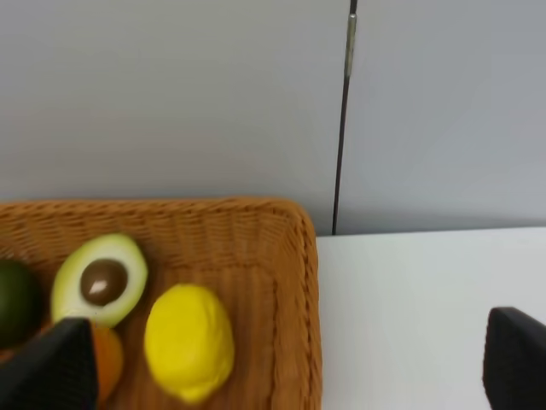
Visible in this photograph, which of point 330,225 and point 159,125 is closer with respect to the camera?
point 159,125

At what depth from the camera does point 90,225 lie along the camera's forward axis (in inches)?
17.82

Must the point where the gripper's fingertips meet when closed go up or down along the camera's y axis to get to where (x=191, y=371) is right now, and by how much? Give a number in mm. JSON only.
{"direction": "down", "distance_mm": 84}

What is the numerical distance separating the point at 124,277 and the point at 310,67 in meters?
0.216

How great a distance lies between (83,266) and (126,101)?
0.133m

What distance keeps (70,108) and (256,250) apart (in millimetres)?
197

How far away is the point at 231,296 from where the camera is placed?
1.513ft

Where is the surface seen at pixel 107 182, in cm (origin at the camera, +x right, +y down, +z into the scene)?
(-15.1, -2.4, 47.6)

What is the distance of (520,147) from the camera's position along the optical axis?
42.6cm

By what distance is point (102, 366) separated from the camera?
36.6 centimetres

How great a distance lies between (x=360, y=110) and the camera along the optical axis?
0.396 m

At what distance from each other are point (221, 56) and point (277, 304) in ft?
0.717

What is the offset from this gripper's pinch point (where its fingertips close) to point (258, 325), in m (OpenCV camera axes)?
(-0.016, 0.070, 0.324)

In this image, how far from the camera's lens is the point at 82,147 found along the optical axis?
0.436 meters

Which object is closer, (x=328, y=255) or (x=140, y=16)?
(x=140, y=16)

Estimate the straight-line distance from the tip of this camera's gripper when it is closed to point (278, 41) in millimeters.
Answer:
266

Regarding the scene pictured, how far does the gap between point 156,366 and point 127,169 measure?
0.181 meters

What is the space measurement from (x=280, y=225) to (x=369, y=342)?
12.4 centimetres

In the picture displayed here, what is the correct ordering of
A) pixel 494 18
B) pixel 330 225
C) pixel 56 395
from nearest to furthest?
pixel 56 395, pixel 494 18, pixel 330 225

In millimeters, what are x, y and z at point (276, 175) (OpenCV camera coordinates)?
(5, -30, 466)

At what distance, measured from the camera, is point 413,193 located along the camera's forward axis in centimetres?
48.3

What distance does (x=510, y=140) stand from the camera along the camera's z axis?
1.378ft

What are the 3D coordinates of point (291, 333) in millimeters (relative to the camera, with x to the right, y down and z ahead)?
(15, 95, 391)

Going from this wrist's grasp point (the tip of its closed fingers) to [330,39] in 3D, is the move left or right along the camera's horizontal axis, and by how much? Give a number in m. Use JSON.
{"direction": "right", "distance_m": 0.035}

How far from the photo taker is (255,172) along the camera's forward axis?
463 mm

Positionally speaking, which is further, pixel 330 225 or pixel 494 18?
pixel 330 225

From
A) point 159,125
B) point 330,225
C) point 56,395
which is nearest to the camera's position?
point 56,395
